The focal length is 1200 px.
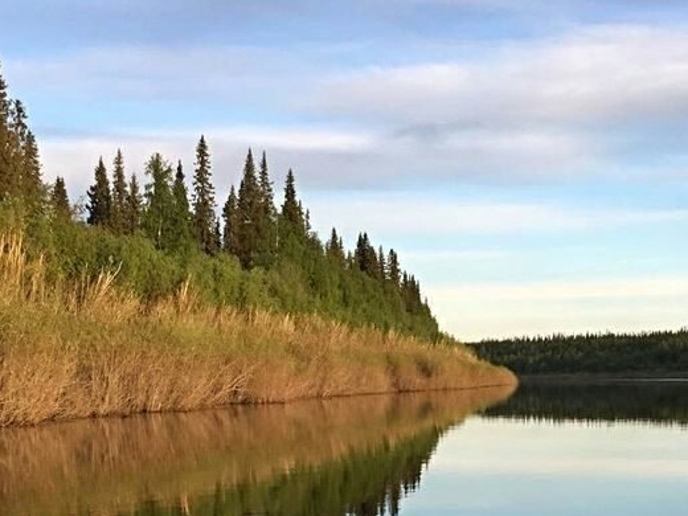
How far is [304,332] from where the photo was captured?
42.0m

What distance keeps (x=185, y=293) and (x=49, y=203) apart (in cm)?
4192

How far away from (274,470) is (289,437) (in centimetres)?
587

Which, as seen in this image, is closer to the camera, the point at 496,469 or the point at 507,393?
the point at 496,469

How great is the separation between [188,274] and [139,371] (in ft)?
52.1

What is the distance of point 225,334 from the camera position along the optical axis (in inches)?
1240

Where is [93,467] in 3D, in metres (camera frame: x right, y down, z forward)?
(-2.84, 2.42, 14.27)

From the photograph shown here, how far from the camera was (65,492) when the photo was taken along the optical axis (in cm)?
1179

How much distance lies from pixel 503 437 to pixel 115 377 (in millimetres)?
8063

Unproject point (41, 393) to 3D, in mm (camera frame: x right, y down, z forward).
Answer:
(-5170, 2382, 21767)

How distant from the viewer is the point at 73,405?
77.8ft

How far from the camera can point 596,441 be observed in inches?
818

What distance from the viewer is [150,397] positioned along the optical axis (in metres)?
27.0

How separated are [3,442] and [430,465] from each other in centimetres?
622

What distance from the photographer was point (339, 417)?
2760 centimetres

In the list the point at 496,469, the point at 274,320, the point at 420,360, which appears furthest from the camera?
the point at 420,360

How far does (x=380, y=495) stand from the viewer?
1222 cm

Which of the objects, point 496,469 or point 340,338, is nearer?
point 496,469

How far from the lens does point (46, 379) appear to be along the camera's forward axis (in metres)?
21.8

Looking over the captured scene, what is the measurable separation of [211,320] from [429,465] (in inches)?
668

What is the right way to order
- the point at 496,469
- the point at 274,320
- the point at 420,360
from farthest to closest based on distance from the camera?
the point at 420,360, the point at 274,320, the point at 496,469

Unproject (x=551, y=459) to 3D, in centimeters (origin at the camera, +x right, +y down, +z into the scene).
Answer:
(292, 286, 1672)

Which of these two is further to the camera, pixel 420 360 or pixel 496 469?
pixel 420 360
